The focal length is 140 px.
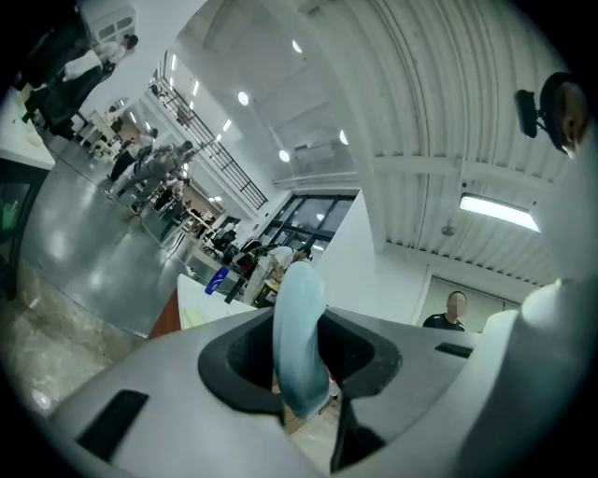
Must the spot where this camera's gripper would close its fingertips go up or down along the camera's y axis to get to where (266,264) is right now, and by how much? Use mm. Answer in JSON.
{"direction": "down", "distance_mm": 359}

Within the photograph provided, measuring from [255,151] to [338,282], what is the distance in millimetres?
6688

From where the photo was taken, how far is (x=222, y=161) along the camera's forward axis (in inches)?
206.22

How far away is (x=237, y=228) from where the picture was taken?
667.8 cm

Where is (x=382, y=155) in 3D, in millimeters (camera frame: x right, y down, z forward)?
(1078, -1066, 1502)

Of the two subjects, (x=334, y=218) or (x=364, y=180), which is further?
(x=334, y=218)

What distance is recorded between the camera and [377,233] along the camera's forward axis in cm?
248.6

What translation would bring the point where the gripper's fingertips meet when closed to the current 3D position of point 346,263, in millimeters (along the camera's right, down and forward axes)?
(1092, 536, 3027)

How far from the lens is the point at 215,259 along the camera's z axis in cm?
464.8

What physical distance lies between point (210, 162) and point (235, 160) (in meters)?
1.169

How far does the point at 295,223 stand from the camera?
5518 mm

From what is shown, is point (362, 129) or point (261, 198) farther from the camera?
point (261, 198)

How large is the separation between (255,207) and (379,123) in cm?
630.3

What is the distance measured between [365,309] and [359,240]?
64.77 inches

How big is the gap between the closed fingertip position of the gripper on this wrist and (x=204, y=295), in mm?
756

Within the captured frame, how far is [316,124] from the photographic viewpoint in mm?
3944

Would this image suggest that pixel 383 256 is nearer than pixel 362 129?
No

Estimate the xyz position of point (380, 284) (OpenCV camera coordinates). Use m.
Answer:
(1.634, 0.917, 2.505)

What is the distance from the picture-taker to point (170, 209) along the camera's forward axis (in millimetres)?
3782

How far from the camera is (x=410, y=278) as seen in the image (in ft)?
7.470

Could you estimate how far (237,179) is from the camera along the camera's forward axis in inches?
231.98

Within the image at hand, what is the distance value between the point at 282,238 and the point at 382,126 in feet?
15.421

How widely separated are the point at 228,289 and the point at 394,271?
3.547 m

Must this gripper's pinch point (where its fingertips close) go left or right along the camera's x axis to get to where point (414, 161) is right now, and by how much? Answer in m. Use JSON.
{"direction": "right", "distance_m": 1.325}

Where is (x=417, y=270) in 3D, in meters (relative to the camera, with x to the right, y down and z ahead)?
(2.361, 0.638, 2.291)

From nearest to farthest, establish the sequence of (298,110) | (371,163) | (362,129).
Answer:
(362,129) → (371,163) → (298,110)

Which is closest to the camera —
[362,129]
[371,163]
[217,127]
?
[362,129]
